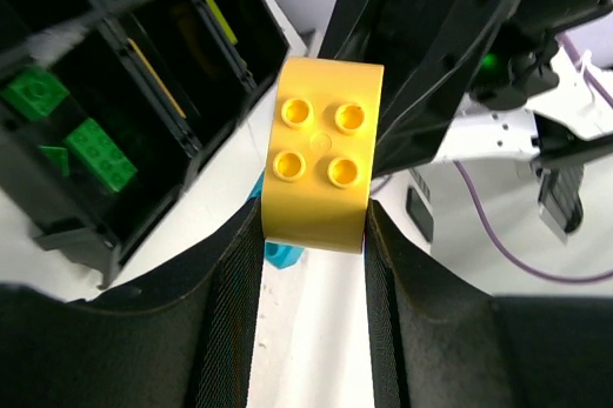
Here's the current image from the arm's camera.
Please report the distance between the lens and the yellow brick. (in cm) In camera coordinates, the yellow brick has a depth of 13.2 centimeters.
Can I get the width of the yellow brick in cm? The physical width of the yellow brick comes out to 3.0 centimeters.
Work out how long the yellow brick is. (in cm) A ruler laid along the yellow brick would read about 5.7 centimeters.
